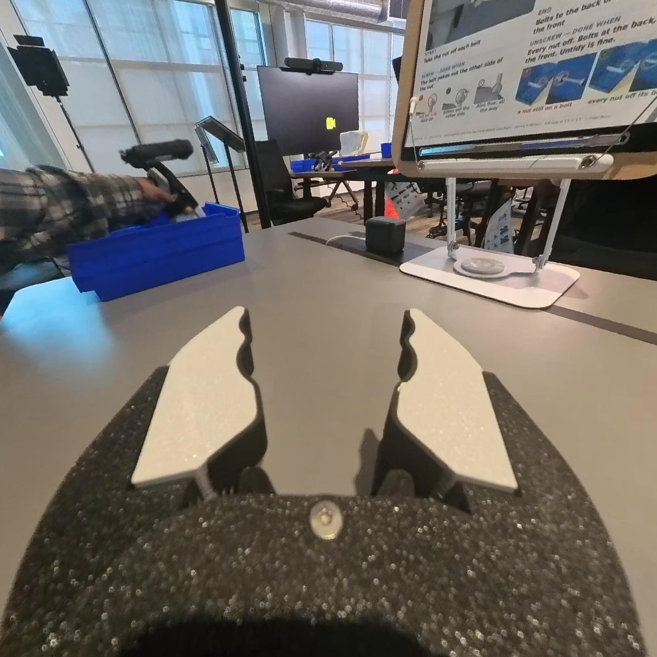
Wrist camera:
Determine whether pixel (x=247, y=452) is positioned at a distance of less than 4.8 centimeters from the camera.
nope
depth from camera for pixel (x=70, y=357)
It's 34.2 centimeters away.
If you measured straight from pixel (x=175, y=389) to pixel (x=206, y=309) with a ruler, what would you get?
The distance is about 36.9 centimeters.
